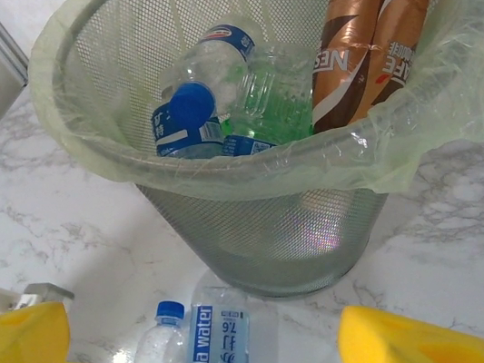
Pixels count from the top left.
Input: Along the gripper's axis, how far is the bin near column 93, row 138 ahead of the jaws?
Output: ~10.8 centimeters.
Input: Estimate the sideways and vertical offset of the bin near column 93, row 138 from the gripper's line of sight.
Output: Left: 5.7 centimeters, up: 1.7 centimeters.
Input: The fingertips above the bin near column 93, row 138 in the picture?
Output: No.
